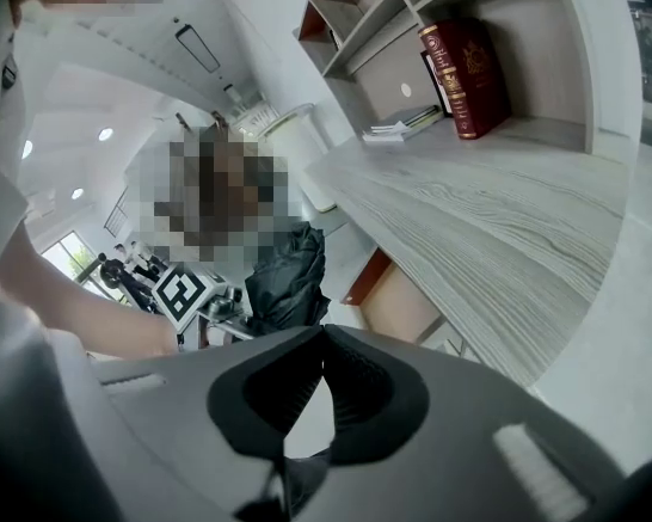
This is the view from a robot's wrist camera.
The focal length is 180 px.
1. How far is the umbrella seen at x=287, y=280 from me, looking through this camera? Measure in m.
0.206m or so.
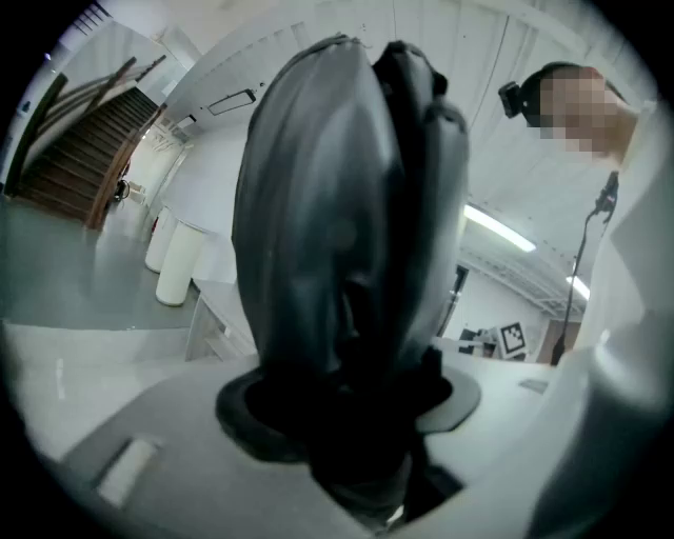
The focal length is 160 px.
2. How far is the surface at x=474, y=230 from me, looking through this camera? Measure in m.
2.180m or so.
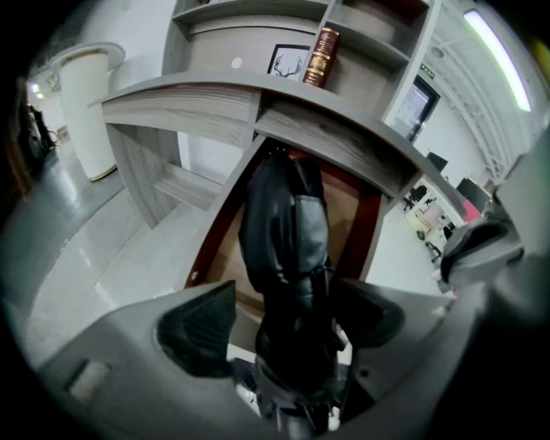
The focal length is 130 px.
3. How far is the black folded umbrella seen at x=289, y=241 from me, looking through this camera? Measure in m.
0.103m or so.
